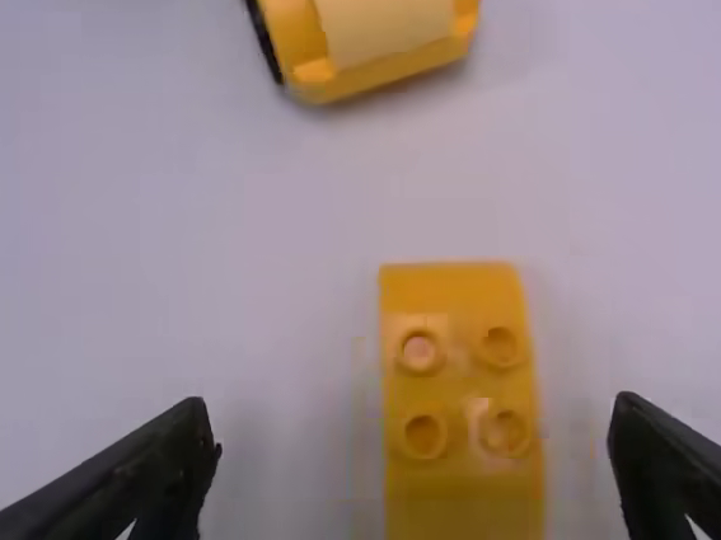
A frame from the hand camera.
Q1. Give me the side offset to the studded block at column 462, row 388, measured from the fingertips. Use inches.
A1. 0.4 right

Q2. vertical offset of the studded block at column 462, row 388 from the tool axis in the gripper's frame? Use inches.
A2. 0.2 up

